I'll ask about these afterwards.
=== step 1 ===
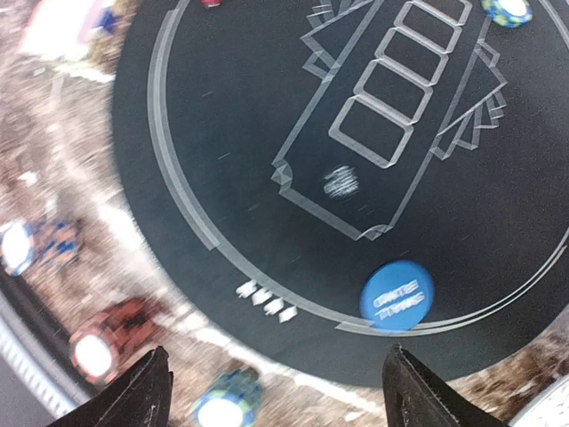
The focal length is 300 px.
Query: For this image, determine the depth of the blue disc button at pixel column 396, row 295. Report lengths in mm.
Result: 184
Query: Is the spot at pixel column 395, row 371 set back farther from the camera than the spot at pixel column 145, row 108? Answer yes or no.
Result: No.
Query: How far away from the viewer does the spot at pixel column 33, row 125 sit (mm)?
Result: 229
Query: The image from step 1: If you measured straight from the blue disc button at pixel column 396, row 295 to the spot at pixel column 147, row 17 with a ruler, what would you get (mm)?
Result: 299
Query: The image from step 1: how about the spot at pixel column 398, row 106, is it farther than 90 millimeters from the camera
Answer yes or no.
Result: Yes.
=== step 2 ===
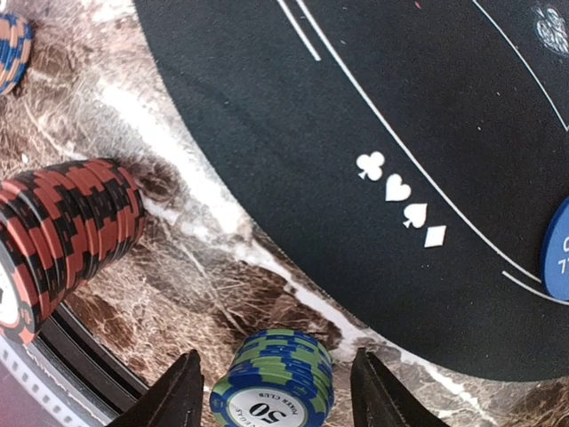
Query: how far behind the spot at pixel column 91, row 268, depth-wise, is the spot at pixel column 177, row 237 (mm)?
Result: 27
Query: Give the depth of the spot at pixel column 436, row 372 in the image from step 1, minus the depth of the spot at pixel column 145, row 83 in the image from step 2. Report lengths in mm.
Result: 92
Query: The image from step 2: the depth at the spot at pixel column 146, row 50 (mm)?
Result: 88
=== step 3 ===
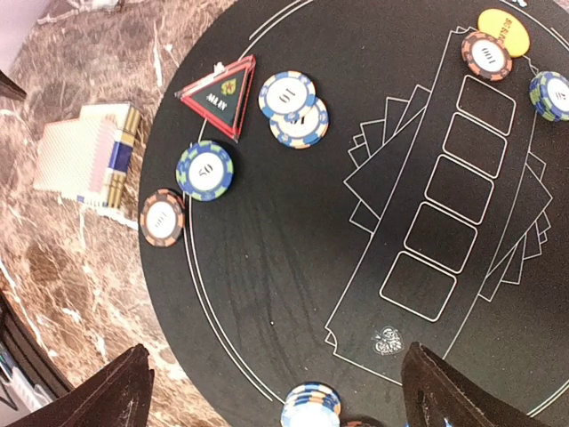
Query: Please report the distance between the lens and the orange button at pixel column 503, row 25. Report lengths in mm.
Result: 171
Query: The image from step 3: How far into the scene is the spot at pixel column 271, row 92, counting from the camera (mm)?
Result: 203
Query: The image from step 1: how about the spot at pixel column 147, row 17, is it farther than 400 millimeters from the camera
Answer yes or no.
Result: No.
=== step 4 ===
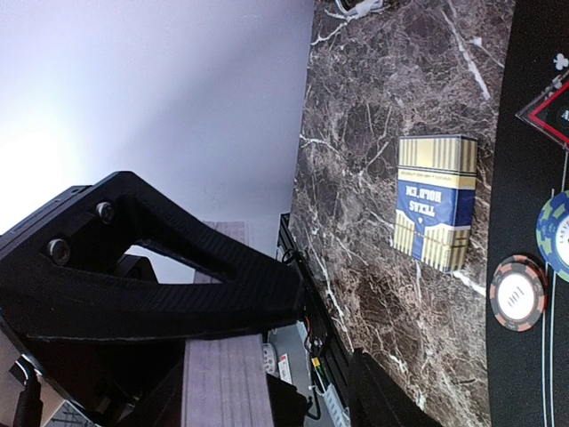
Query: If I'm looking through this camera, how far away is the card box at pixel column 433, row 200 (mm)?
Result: 188
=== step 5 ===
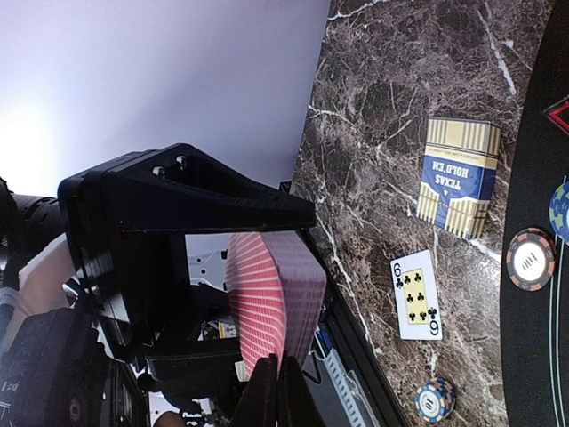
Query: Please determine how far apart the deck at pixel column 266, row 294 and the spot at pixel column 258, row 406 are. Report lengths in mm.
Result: 43
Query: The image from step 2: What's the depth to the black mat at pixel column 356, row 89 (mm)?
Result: 83
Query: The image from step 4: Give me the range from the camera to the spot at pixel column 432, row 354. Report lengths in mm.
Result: 207
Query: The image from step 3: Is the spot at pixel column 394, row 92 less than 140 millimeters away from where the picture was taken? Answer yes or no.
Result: No.
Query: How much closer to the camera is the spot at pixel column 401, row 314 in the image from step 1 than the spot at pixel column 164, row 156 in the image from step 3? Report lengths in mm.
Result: 44
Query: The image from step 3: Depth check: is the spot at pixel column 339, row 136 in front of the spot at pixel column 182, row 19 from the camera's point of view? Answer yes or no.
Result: Yes.
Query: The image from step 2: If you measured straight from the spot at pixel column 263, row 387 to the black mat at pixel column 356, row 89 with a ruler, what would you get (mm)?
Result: 94
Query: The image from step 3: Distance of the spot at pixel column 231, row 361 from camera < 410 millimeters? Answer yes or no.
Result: Yes.
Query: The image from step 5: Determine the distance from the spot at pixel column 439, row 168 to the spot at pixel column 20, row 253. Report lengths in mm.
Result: 296
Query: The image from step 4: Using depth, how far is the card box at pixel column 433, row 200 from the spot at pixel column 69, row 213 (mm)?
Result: 202
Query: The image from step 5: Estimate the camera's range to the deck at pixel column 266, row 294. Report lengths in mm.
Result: 101
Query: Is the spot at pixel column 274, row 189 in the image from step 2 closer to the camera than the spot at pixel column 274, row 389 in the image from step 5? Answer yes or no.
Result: No.
